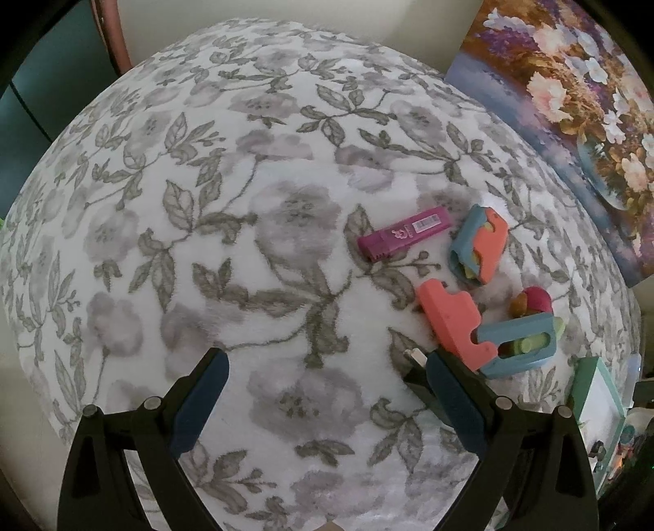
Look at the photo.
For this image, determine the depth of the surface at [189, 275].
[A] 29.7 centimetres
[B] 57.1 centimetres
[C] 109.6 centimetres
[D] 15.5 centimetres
D
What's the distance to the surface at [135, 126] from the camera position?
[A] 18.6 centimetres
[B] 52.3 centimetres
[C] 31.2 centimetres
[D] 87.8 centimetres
A
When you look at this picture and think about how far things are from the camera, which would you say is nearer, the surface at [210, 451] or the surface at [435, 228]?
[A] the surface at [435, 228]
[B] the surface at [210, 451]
B
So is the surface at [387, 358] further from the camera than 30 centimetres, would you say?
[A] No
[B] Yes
A
